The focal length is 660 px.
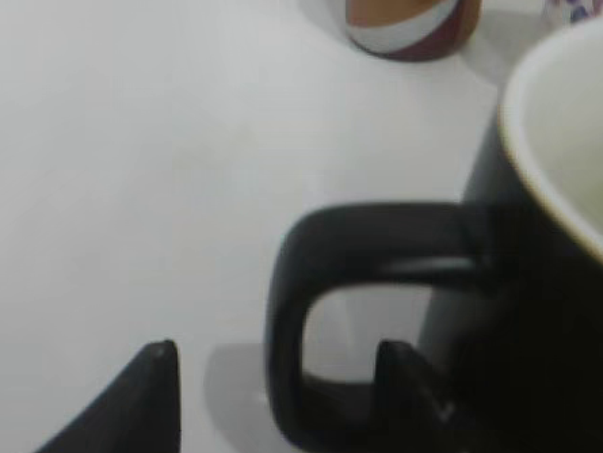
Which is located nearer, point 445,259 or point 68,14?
point 445,259

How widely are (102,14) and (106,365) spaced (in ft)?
0.669

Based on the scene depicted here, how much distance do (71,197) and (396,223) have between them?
0.142 metres

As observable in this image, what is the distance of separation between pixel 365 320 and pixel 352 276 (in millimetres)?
81

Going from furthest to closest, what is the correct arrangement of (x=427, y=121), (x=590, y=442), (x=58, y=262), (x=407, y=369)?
(x=427, y=121) → (x=58, y=262) → (x=407, y=369) → (x=590, y=442)

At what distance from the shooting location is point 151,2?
0.318m

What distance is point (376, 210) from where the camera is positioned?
102 millimetres

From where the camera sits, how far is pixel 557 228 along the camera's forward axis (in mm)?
79

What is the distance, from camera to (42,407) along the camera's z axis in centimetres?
15.3

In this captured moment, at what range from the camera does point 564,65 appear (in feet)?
0.351

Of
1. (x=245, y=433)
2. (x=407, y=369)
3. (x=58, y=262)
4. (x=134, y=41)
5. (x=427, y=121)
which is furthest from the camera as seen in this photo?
(x=134, y=41)

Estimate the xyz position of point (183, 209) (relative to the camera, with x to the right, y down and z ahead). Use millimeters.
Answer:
(-37, -5, 206)

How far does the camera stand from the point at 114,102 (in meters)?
0.252

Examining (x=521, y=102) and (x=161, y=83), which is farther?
(x=161, y=83)

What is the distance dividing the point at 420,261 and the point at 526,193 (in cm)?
1.7

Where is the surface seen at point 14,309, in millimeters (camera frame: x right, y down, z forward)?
(-77, 22, 175)

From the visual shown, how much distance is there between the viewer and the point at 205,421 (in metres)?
0.151

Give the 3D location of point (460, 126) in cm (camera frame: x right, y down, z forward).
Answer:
(5.7, -3.6, 24.3)

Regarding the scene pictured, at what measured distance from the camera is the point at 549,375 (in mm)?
85

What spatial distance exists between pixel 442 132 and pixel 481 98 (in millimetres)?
29

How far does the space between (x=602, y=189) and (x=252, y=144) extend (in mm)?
132

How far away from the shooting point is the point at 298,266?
0.324ft

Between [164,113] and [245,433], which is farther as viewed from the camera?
[164,113]
